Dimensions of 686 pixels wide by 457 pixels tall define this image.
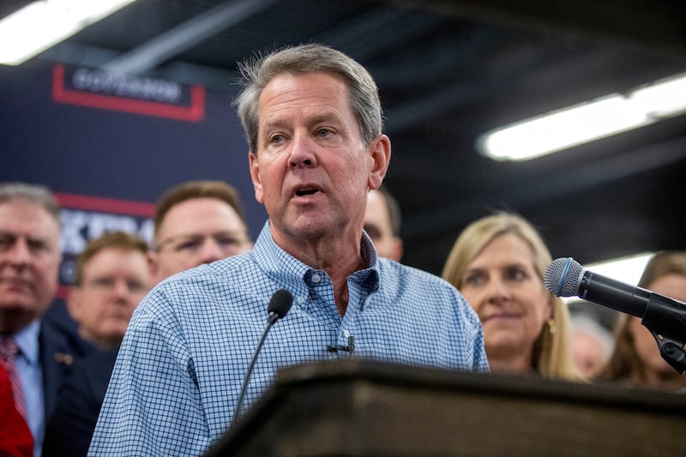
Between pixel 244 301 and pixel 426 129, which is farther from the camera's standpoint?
pixel 426 129

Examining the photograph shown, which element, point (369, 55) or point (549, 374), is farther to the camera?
point (369, 55)

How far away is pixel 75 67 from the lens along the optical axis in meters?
8.83

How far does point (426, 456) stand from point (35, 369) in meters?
5.42

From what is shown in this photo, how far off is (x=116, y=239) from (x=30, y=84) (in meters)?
0.76

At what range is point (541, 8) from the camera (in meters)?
9.90

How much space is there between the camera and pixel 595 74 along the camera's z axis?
16656 millimetres

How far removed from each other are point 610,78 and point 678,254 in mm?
8834

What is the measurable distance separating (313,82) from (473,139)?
50.0ft

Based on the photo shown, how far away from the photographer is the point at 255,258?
471 centimetres

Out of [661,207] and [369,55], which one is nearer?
[369,55]

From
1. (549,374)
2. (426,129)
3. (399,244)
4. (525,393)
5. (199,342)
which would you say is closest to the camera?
(525,393)

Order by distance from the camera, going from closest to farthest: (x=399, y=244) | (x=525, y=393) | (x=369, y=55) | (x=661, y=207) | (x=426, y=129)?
1. (x=525, y=393)
2. (x=399, y=244)
3. (x=369, y=55)
4. (x=426, y=129)
5. (x=661, y=207)

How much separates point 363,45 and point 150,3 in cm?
223

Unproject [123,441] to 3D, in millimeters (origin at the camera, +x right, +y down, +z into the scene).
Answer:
(-433, 420, 3912)

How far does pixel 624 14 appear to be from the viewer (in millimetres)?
10414

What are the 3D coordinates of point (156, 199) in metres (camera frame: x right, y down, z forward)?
(-0.84, -0.13, 8.97)

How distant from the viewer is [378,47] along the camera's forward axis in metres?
16.2

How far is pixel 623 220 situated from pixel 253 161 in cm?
2009

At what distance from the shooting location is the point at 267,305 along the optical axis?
14.1ft

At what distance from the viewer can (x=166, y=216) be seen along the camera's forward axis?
784 cm

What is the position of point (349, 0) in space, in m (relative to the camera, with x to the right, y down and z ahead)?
(0.05, -1.69, 14.73)

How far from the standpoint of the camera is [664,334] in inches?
145
